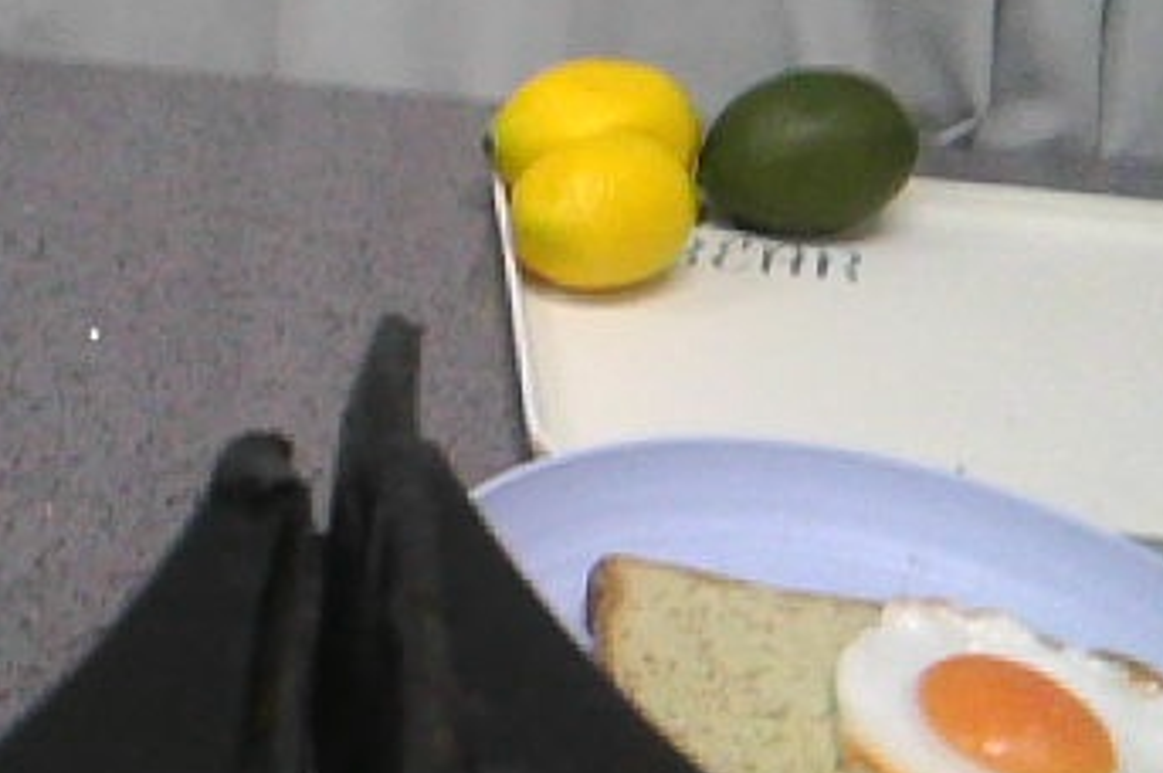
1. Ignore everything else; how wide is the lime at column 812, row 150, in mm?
Looks like 83 mm.
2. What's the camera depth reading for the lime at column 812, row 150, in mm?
Depth: 640 mm.
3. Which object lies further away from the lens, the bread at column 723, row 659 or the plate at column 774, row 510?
I think the plate.
